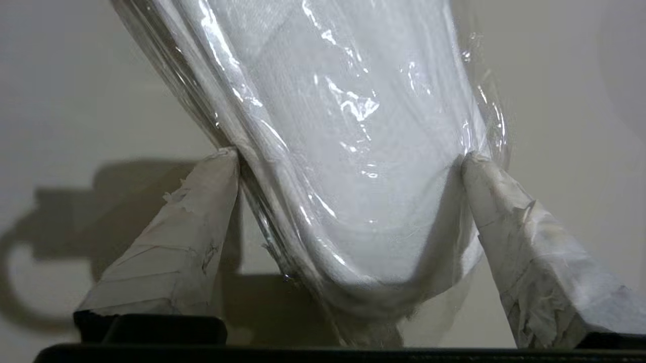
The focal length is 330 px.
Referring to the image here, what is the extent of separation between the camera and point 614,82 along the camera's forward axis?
0.19m

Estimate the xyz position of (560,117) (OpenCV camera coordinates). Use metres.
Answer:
(0.125, -0.035, 0.173)

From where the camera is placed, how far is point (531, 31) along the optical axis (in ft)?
0.56

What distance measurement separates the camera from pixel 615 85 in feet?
0.62

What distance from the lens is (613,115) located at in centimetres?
18.6

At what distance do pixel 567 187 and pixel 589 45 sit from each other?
0.283 feet

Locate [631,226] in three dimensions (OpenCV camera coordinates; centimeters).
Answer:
(17.0, 2.4, 18.1)

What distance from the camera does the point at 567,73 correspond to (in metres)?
0.18

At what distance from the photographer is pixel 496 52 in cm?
16.3

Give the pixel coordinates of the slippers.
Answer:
(353, 100)

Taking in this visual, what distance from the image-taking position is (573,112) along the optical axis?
0.18 m

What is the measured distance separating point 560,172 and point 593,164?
1.02 inches

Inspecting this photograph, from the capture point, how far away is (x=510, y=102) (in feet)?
0.54
